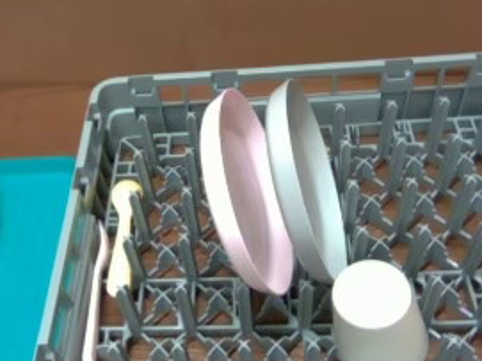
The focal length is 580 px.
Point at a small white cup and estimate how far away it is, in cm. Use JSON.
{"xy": [377, 319], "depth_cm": 41.5}
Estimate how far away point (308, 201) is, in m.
0.51
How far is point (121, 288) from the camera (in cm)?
52.2
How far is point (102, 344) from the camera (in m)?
0.54
